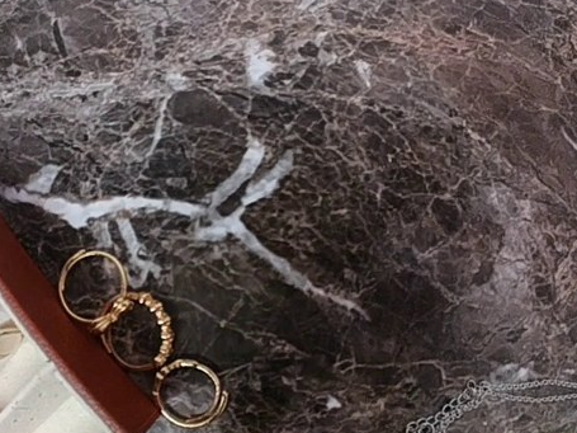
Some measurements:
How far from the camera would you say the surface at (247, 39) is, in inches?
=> around 4.9 inches
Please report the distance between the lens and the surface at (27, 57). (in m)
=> around 0.123 meters
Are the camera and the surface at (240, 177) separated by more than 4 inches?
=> yes
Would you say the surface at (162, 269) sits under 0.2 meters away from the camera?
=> yes
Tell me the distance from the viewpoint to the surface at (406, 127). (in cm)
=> around 12.2 centimeters
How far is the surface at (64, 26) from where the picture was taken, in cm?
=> around 12.4 centimeters
